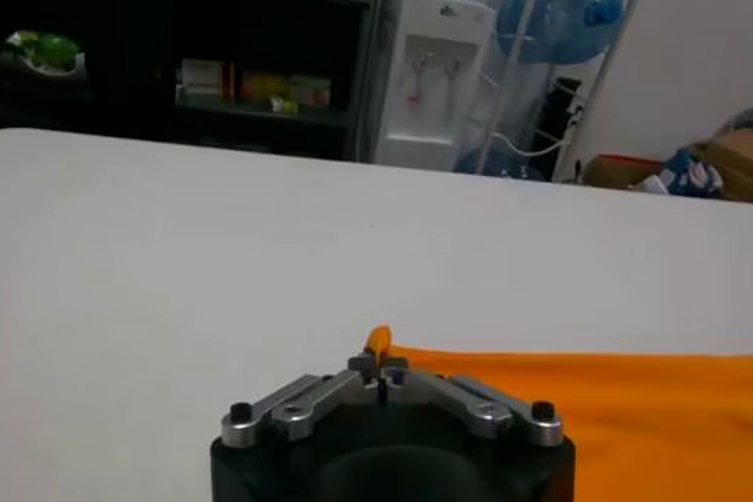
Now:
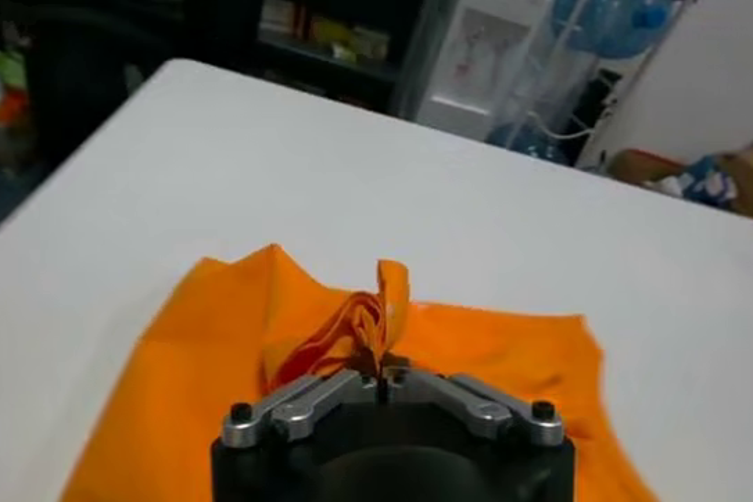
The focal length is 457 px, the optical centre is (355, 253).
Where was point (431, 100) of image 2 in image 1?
[387, 138]
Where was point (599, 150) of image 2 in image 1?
[573, 161]
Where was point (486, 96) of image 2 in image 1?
[444, 125]
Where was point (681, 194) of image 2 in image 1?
[668, 192]
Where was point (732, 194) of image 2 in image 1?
[719, 183]
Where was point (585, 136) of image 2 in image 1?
[557, 149]
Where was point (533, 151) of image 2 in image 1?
[505, 174]
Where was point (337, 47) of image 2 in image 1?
[275, 101]
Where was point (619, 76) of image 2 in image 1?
[578, 83]
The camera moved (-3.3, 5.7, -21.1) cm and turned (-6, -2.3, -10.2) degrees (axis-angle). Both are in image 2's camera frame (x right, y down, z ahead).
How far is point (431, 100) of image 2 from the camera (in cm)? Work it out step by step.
Match in image 1: (387, 138)
Lens distortion: small
With the camera's turn undone = (387, 138) rotated by (6, 2.3, 10.2) degrees = (432, 95)
Disparity in y = 95 − 100 = -5 px, too small to triangulate
Estimated depth ≈ 167.6 cm
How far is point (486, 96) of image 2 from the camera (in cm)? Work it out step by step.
Match in image 1: (444, 125)
Lens distortion: small
With the camera's turn undone = (444, 125) rotated by (6, 2.3, 10.2) degrees = (493, 91)
Disparity in x = 493 − 486 = 7 px, too small to triangulate
Estimated depth ≈ 168.7 cm
